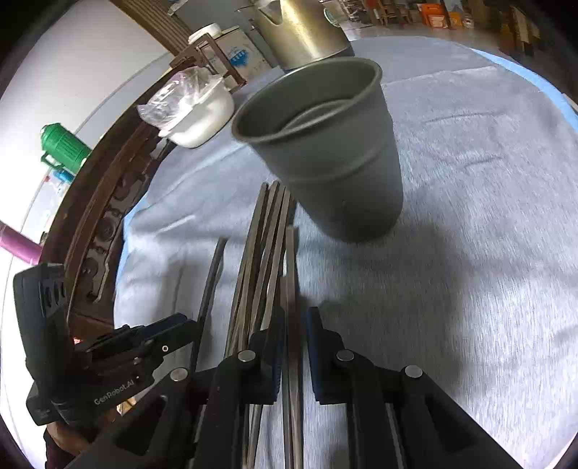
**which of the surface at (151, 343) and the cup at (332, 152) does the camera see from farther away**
The surface at (151, 343).

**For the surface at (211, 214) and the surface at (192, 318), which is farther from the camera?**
The surface at (211, 214).

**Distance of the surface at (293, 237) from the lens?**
6.8 inches.

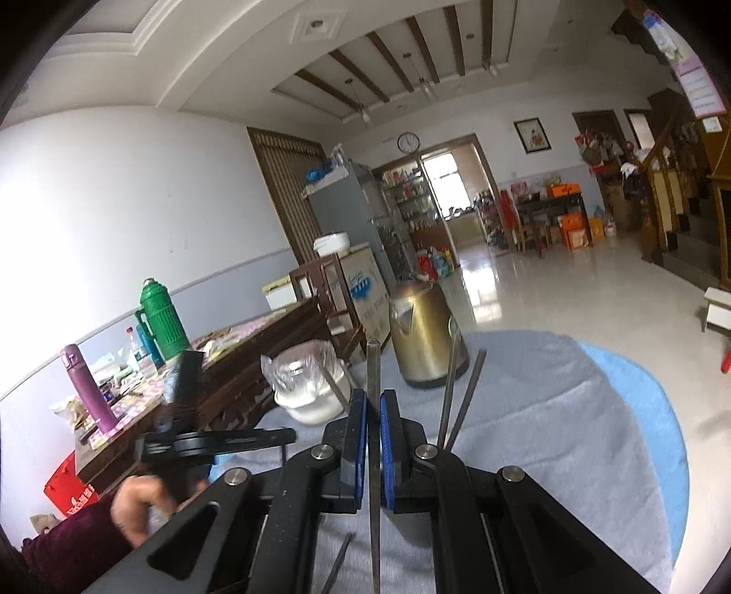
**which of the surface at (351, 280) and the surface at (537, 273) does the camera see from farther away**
The surface at (537, 273).

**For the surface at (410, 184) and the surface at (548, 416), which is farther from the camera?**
The surface at (410, 184).

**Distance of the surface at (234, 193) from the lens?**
80.3 inches.

